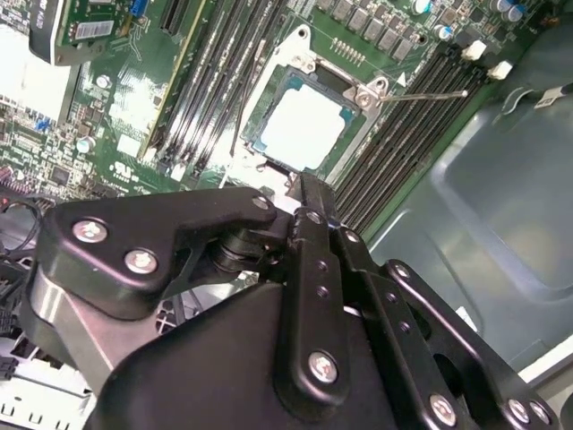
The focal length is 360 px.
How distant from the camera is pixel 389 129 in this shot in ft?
0.757

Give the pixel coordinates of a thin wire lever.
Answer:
(430, 96)

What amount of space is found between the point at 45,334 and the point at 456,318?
0.107m

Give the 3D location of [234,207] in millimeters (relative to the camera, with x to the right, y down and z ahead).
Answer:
(-15, -2, 104)

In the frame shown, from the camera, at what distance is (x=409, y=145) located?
0.770 feet

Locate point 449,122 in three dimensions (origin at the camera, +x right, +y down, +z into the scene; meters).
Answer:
(0.107, -0.059, 0.229)

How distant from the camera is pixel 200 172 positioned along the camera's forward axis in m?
0.244

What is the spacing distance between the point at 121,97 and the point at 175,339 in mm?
205

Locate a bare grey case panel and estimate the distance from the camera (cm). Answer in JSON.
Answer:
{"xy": [501, 179], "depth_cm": 18.8}

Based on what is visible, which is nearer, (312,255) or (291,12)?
(312,255)

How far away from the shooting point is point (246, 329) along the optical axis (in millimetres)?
71

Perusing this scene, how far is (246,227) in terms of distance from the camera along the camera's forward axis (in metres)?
0.107

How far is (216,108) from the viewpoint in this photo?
224mm

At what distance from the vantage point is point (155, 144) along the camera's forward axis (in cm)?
22.3

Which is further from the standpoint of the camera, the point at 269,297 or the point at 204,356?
the point at 269,297

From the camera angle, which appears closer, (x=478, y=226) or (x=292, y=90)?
(x=478, y=226)

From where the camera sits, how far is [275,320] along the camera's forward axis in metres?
0.077

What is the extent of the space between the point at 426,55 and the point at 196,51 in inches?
5.36

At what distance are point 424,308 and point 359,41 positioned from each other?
164 mm
